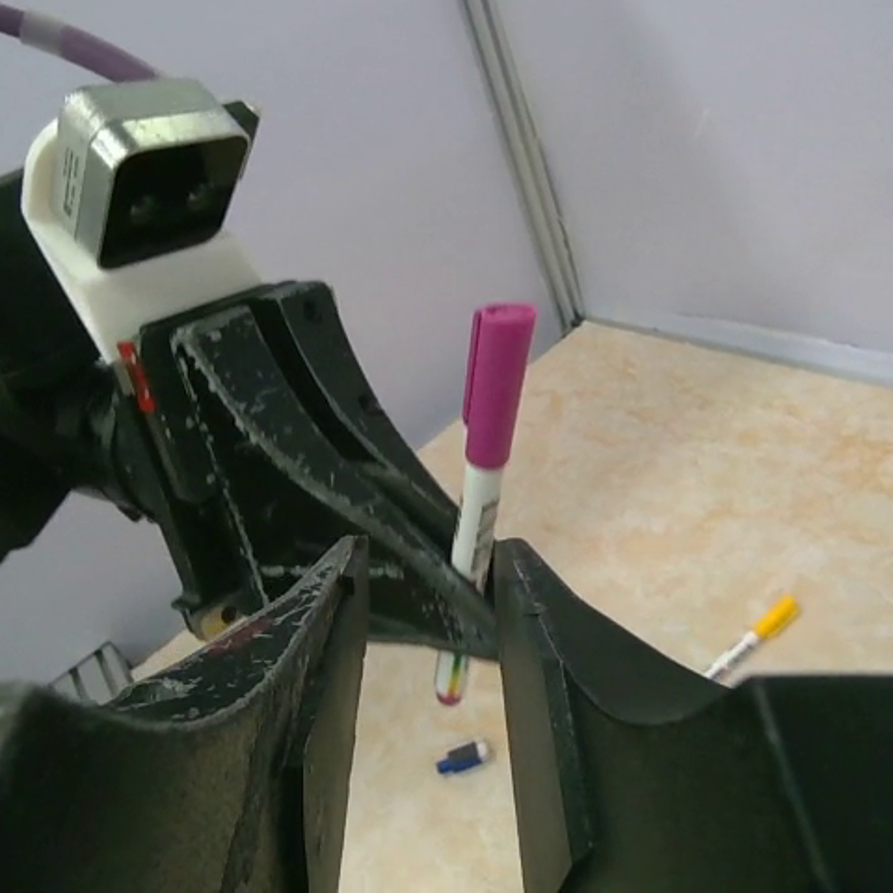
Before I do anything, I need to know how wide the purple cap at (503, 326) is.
1.3 centimetres
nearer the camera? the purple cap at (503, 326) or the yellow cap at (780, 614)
the purple cap
